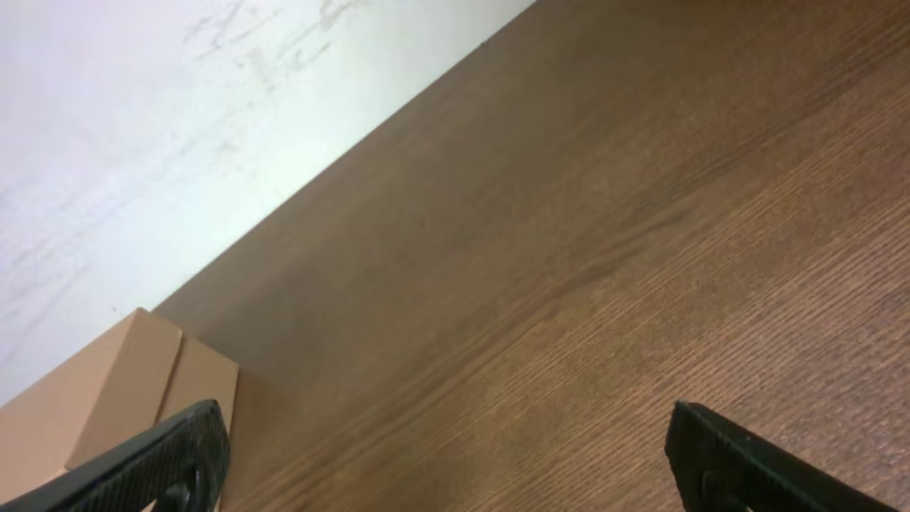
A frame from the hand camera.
Prompt: L/R offset to the box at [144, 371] from the tips? No need to be exact. Tell me briefly.
Response: Maybe 9 inches to the left.

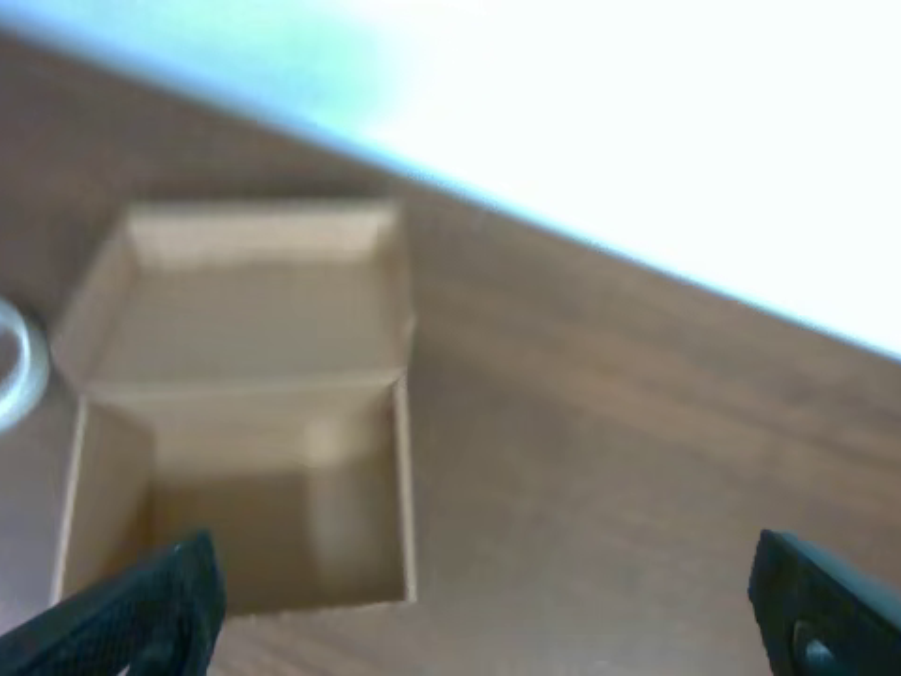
Prompt: L/R offset to the box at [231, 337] from the tips? No need to be exact. Tell me briefly.
Response: Maybe 7 inches to the left.

